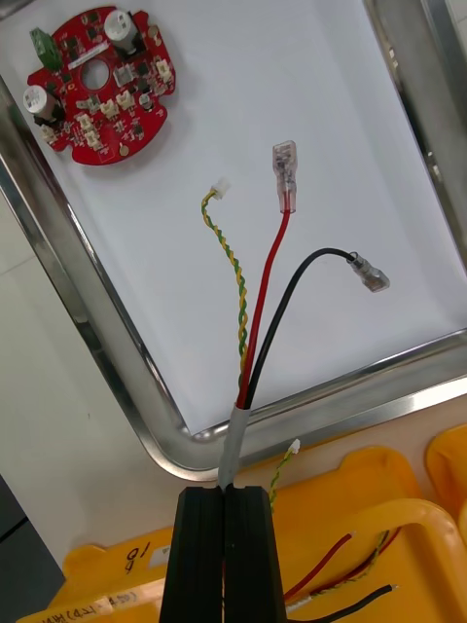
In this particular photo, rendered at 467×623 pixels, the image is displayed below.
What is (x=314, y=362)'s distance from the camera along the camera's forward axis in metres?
0.26

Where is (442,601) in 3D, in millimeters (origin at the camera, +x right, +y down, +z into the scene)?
(165, 220, 289)

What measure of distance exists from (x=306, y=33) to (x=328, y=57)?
0.02 meters

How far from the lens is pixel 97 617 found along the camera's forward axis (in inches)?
9.78

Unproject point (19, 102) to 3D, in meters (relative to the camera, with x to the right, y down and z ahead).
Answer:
(-0.132, -0.134, 0.244)

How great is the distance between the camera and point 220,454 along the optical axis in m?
0.27

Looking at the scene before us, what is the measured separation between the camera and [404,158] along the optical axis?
226 millimetres

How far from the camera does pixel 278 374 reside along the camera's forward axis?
0.27 m

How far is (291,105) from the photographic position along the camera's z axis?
22.7 cm

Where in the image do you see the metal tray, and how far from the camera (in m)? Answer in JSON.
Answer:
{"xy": [77, 321], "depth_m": 0.239}

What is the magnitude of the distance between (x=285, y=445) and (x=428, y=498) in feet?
0.40

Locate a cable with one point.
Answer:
(255, 321)

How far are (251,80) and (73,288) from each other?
0.17m

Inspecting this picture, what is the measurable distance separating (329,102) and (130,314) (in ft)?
0.60

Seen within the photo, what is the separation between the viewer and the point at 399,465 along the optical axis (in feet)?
0.84

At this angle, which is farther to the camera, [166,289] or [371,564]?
[371,564]

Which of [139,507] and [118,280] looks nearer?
[118,280]

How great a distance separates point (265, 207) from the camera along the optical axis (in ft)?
0.79

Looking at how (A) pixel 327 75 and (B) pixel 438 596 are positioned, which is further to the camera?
(B) pixel 438 596
